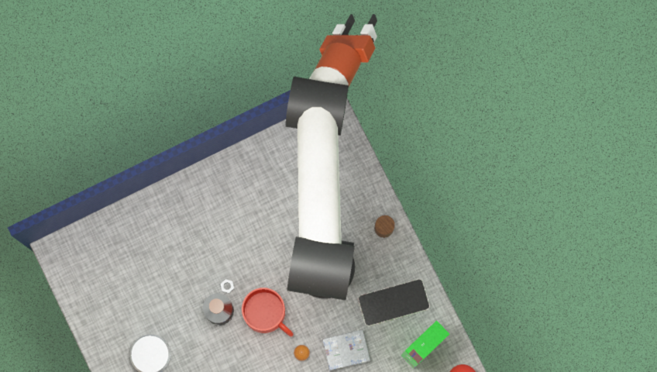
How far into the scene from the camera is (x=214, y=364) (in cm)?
383.8

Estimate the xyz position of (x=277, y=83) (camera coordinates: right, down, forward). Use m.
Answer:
(-0.128, -0.258, 4.569)

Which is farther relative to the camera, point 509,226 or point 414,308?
point 509,226

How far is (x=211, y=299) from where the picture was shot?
373.8 cm

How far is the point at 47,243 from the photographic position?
12.705ft

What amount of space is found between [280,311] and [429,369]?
13.35 inches

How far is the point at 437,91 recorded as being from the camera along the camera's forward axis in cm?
456.9

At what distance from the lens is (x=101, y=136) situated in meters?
4.545

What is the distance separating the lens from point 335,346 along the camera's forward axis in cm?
381.7

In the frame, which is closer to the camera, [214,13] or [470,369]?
[470,369]

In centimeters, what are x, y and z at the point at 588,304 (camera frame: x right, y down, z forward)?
(64.4, 29.4, 449.4)

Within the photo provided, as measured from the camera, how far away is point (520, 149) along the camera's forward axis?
4.549 meters

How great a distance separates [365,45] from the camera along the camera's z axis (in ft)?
11.596

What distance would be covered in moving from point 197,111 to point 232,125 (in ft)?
2.749

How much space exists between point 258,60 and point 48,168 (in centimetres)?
59.1

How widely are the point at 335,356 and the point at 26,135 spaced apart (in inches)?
45.93

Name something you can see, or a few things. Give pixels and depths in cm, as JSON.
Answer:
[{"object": "box", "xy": [424, 344], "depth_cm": 366.8}, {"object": "bottle", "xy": [218, 309], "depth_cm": 371.1}]
